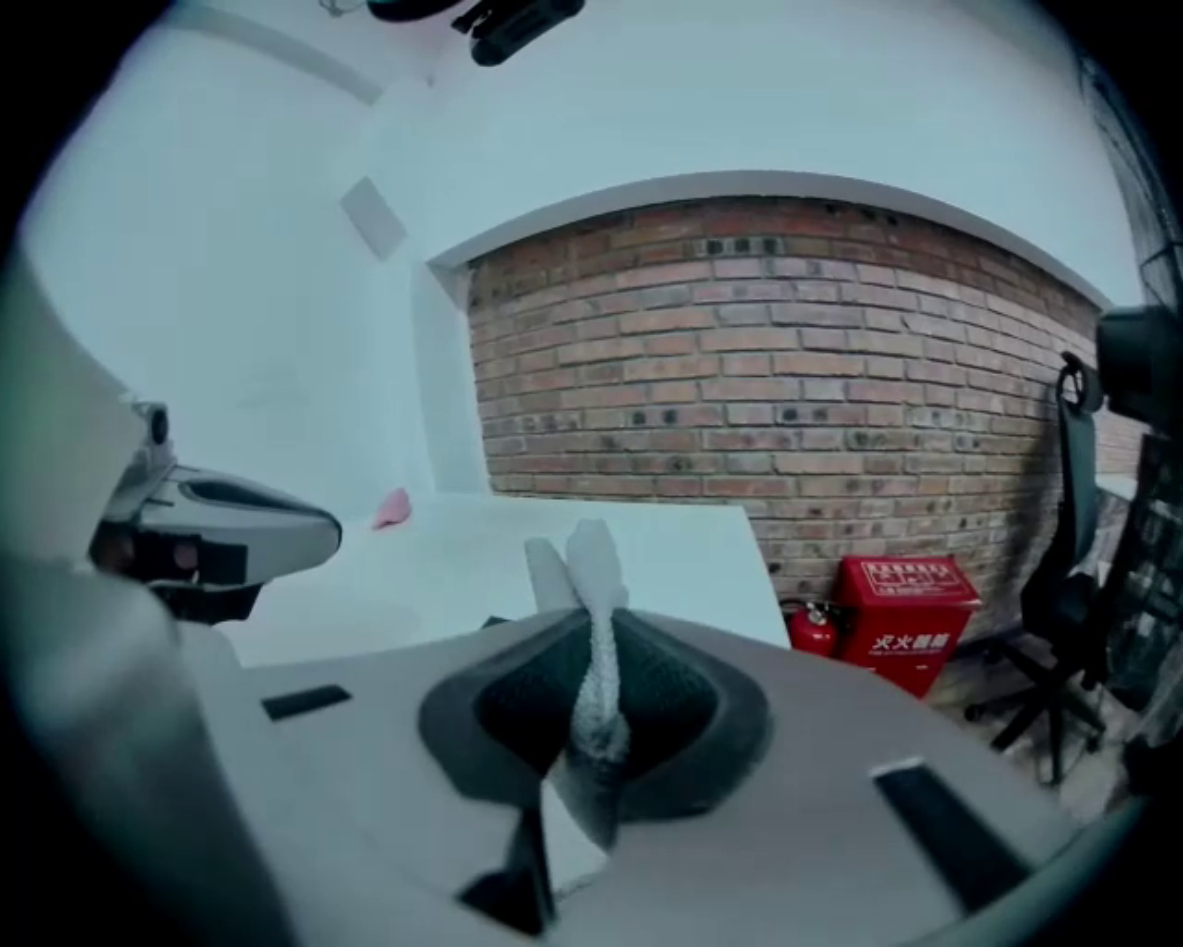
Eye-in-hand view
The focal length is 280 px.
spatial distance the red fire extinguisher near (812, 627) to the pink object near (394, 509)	101.8 centimetres
